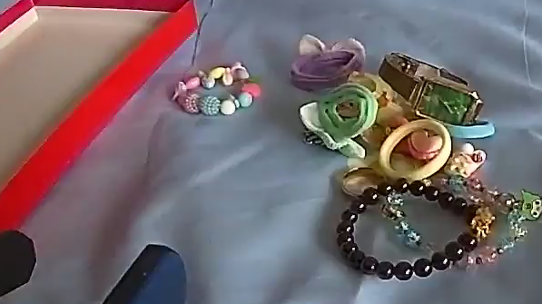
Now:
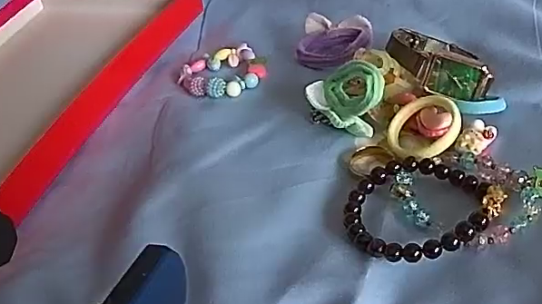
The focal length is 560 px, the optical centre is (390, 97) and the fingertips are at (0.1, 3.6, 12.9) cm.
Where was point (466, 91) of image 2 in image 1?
[456, 115]
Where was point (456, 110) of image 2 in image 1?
[446, 133]
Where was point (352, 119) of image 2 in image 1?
[345, 140]
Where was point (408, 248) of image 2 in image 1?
[400, 266]
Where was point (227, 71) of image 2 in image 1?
[221, 89]
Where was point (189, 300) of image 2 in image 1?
out of view
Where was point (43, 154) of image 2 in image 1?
[39, 165]
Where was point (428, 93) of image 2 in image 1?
[419, 116]
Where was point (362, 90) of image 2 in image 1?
[355, 112]
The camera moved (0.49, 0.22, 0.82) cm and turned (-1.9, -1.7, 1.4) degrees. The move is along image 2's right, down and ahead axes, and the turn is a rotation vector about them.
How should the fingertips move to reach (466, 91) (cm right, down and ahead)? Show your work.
Same point in image 1: (456, 115)
Lens distortion: small
Without the rotation = (456, 115) rotated by (1.9, 1.7, -1.4) degrees = (473, 95)
Shift in x = 473 − 466 = 7 px, too small to triangulate
Depth ≈ 28.8 cm
Right of the camera = (x − centre x) × depth ÷ focal length = (466 − 390) × 28.8 ÷ 560 = 3.9 cm
Down from the camera = (y − centre y) × depth ÷ focal length = (91 − 97) × 28.8 ÷ 560 = -0.3 cm
Offset = (right, down, depth) − fingertips = (3.9, -0.3, 28.8) − (0.1, 3.6, 12.9) = (3.8, -3.9, 15.9) cm
Is that point where the fingertips would close? no
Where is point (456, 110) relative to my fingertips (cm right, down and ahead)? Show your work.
Same point in image 1: (446, 133)
Lens distortion: small
Without the rotation = (446, 133) rotated by (1.9, 1.7, -1.4) degrees = (463, 113)
Shift in x = 463 − 456 = 7 px, too small to triangulate
Depth ≈ 26.7 cm
Right of the camera = (x − centre x) × depth ÷ focal length = (456 − 390) × 26.7 ÷ 560 = 3.1 cm
Down from the camera = (y − centre y) × depth ÷ focal length = (110 − 97) × 26.7 ÷ 560 = 0.6 cm
Offset = (right, down, depth) − fingertips = (3.1, 0.6, 26.7) − (0.1, 3.6, 12.9) = (3.0, -3.0, 13.8) cm
Is that point where the fingertips would close? no
